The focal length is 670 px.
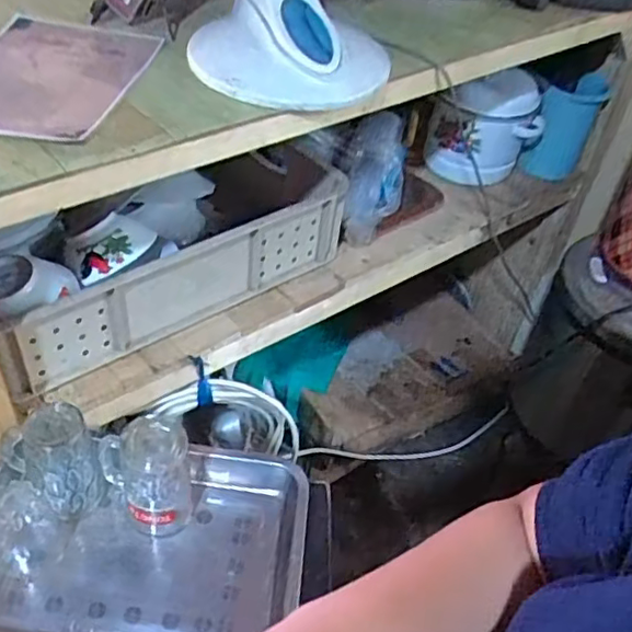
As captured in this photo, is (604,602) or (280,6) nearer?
(604,602)

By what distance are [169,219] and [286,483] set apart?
0.55m

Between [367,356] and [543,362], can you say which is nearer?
[543,362]

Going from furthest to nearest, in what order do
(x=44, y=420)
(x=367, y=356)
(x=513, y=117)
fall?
(x=367, y=356) → (x=513, y=117) → (x=44, y=420)

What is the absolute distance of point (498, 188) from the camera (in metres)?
1.41

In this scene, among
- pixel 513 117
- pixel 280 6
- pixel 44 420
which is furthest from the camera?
pixel 513 117

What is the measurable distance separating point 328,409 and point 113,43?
2.878ft

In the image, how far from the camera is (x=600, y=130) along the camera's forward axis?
4.704ft

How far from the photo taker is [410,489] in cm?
167.2

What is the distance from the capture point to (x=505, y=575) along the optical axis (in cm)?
37.3

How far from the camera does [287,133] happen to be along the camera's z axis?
0.83m

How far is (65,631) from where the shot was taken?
1.980 ft

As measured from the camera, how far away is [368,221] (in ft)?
3.97

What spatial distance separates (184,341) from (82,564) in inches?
14.70

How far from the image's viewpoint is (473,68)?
40.91 inches

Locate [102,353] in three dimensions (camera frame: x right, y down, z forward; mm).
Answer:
(-295, 54, 895)

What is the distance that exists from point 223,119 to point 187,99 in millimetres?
63

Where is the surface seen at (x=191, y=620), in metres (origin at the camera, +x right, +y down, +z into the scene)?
(-0.124, 0.303, 0.629)

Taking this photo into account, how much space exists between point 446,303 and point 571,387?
629 mm

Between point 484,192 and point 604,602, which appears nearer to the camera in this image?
point 604,602

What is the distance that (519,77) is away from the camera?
1.28 metres

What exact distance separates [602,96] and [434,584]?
48.83 inches

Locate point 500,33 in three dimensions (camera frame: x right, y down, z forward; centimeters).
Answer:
(26.4, -40.7, 106.1)
